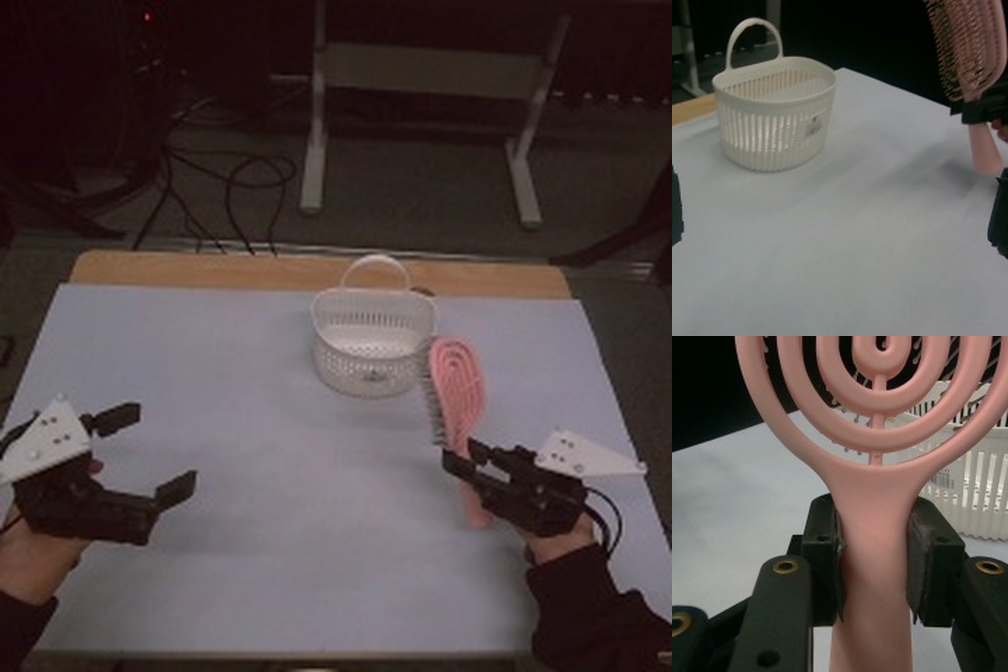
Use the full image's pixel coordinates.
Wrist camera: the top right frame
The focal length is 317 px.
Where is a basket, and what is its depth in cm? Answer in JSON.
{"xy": [777, 118], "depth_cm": 34.5}
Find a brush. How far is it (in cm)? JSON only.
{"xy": [966, 41], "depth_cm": 27.7}
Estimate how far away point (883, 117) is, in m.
0.55
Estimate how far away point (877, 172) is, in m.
0.42
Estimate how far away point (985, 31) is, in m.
0.26
